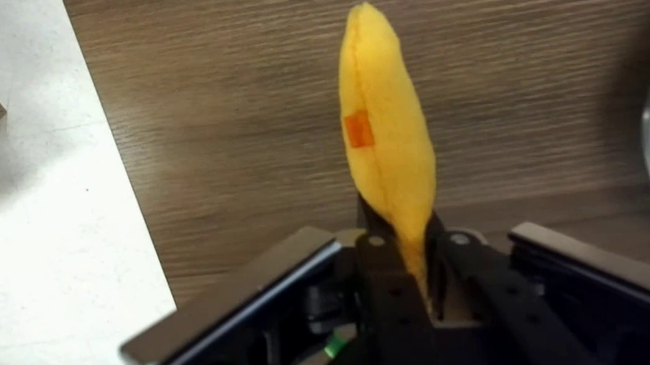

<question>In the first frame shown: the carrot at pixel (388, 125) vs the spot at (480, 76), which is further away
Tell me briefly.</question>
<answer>Probably the spot at (480, 76).</answer>
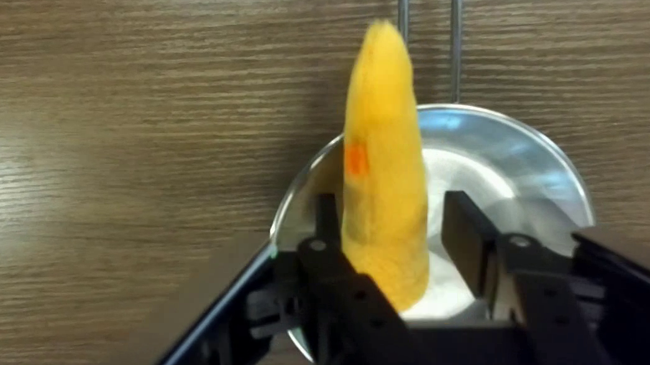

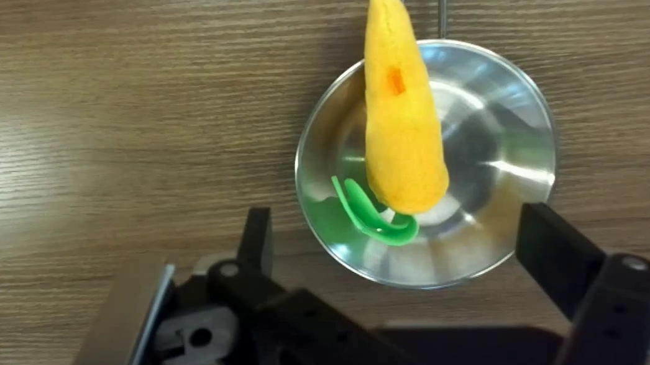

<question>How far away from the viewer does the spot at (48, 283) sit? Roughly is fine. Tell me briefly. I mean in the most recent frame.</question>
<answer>30 centimetres from the camera.</answer>
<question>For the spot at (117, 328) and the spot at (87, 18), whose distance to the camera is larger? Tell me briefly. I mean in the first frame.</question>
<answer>Probably the spot at (117, 328).</answer>
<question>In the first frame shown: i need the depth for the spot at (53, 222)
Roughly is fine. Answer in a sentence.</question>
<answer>I'd say 117 centimetres.</answer>
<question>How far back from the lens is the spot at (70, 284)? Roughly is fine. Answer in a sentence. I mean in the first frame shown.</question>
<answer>That's 126 centimetres.</answer>
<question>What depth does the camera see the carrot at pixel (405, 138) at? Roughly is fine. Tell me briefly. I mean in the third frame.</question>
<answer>20 centimetres from the camera.</answer>
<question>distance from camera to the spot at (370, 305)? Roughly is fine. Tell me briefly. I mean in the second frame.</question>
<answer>About 9 centimetres from the camera.</answer>
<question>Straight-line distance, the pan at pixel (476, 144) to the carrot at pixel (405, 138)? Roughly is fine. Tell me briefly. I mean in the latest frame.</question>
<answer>Roughly 7 centimetres.</answer>
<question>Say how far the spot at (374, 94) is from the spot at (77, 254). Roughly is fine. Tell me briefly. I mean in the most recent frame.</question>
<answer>About 22 centimetres apart.</answer>
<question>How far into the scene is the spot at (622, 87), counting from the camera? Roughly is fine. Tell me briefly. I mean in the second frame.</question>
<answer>Maybe 20 centimetres.</answer>
